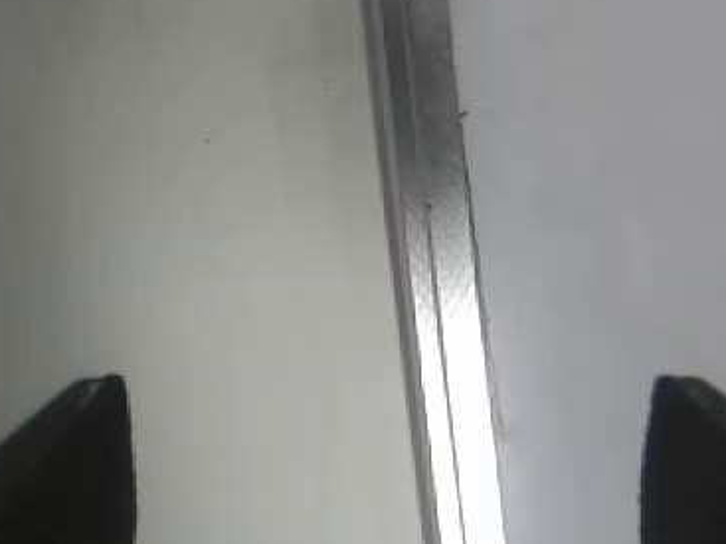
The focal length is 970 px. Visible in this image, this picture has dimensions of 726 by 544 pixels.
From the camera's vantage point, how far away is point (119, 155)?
234 millimetres

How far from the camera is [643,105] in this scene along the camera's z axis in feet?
0.782

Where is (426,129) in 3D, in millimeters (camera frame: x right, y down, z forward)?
(15, -35, 235)

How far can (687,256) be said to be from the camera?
0.245 metres

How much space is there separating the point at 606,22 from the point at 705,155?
4.1 centimetres

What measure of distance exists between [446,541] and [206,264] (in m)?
0.092

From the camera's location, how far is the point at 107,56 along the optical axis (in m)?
0.230

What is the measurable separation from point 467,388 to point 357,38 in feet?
0.299

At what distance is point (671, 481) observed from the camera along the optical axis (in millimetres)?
113

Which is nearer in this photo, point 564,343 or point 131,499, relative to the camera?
point 131,499

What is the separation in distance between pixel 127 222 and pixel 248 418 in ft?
0.188

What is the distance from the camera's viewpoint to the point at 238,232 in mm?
239

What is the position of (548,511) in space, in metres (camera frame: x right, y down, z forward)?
(0.047, 0.060, 0.253)

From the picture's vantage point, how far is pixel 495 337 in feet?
0.802

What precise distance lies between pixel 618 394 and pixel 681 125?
69mm

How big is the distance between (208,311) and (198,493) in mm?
46

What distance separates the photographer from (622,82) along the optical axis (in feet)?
0.777

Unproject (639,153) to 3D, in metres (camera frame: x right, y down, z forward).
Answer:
(0.068, -0.029, 0.240)

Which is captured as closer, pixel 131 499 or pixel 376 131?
pixel 131 499

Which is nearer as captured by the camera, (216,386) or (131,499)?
(131,499)

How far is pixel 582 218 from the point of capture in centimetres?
24.1
